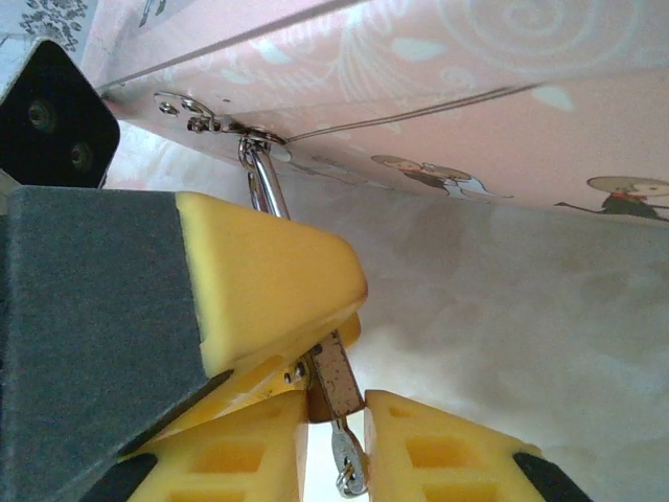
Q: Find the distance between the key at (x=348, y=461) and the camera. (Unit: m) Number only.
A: 0.092
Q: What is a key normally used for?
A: Opening a lock
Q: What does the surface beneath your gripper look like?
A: It is a pale, whitish surface with soft, cloudy mottling.
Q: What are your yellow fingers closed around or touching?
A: They are at a small brass-coloured padlock with a key in it.
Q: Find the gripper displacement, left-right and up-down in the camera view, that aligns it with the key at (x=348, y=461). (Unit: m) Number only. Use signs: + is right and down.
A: (0.002, 0.009)
